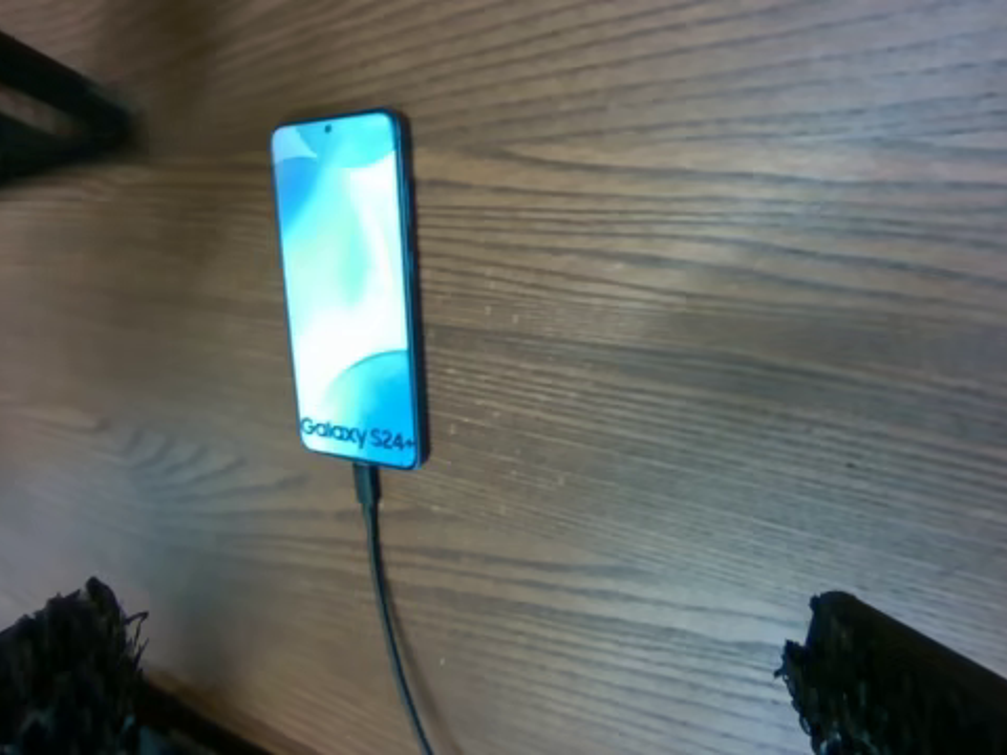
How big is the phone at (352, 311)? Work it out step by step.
True size ≈ 15.6 cm
Edge pixels: (337, 118), (364, 463)
Size in pixels = sqrt((364 - 337)^2 + (463 - 118)^2) = 346 px
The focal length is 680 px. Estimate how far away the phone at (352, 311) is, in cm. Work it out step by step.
Distance = focal length * true size / size in pixels = 680 * 15.6 / 346 = 30.7 cm
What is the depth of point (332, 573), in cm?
36.7
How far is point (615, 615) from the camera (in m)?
0.283
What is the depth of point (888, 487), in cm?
22.1
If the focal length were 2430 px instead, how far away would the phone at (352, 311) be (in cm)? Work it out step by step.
Distance = focal length * true size / size in pixels = 2430 * 15.6 / 346 = 109.6 cm
